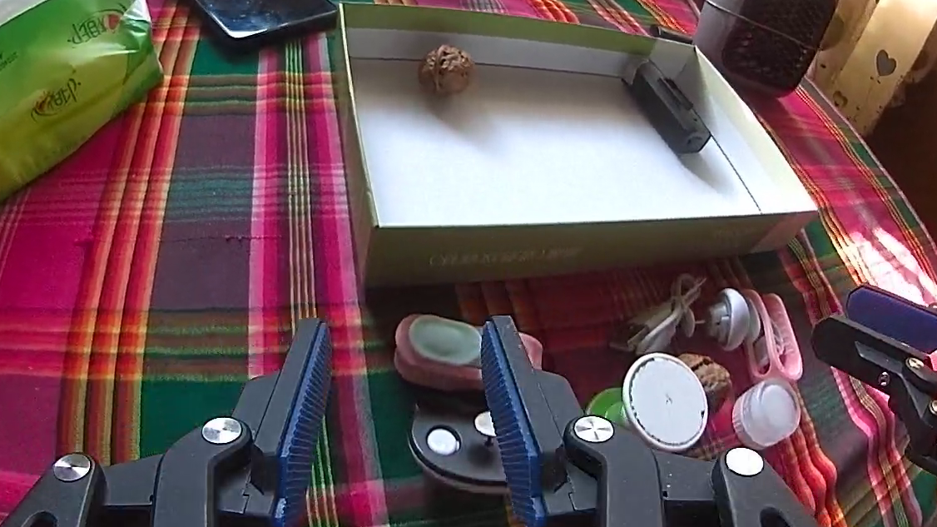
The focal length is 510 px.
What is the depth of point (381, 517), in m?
0.132
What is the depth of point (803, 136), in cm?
33.4
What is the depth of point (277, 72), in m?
0.256
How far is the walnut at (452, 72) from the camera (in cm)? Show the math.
Actual size ≈ 2.5 cm
Opposite edges: (421, 62), (470, 78)
Apparent size = √((470 − 421)² + (78 − 62)²) = 52 px
Depth = focal length × actual size ÷ apparent size = 510 × 2.5 ÷ 52 = 24.5 cm
